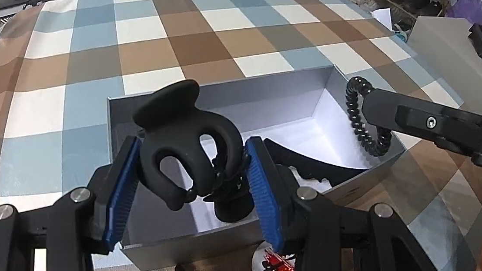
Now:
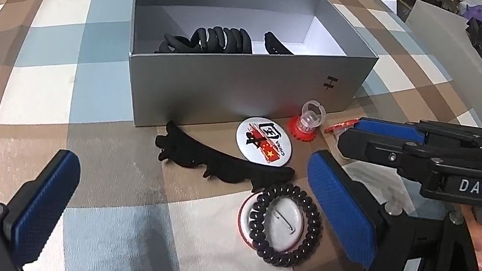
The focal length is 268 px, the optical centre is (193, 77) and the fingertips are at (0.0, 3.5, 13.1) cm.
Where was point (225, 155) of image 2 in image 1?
out of view
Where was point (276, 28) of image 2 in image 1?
[281, 108]
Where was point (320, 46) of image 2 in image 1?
[333, 121]
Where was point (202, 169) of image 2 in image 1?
out of view
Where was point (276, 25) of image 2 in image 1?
[280, 105]
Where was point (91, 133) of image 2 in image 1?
out of view
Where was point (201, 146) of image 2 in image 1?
out of view
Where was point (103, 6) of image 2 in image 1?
[79, 102]
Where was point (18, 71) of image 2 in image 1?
[0, 203]
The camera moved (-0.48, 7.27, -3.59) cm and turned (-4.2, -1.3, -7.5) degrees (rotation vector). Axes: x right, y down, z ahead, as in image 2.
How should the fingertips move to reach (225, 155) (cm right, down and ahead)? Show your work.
In image 1: out of view, so can't triangulate
Depth ~ 16.2 cm
Right of the camera ~ 2.0 cm
Down from the camera ~ 4.9 cm
Offset = (right, down, depth) - fingertips = (2.0, 4.9, 16.2) - (0.0, 3.5, 13.1) = (2.0, 1.4, 3.1) cm
Between the fingers? no
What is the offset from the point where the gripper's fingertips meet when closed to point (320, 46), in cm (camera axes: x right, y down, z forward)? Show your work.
In image 1: (333, 121)
Lens distortion: too large to triangulate
Depth ~ 24.7 cm
Right of the camera ~ 12.8 cm
Down from the camera ~ -3.1 cm
Offset = (right, down, depth) - fingertips = (12.8, -3.1, 24.7) - (0.0, 3.5, 13.1) = (12.8, -6.6, 11.6) cm
Between the fingers? no
